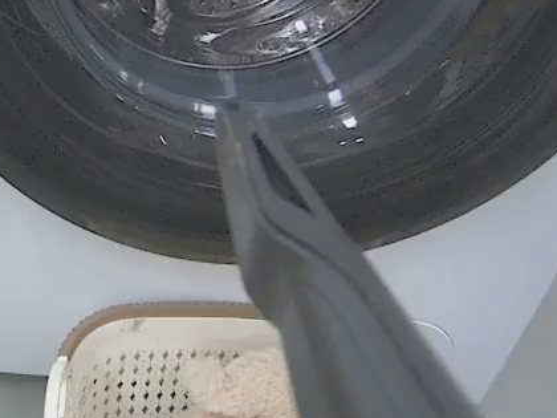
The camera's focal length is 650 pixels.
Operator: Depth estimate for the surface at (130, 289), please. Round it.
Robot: 59 cm
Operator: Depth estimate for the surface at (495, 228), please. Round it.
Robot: 61 cm
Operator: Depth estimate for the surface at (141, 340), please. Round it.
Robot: 59 cm
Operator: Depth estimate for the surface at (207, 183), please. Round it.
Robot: 50 cm
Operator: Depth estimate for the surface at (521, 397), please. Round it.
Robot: 83 cm
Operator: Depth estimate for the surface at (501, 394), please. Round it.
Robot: 83 cm
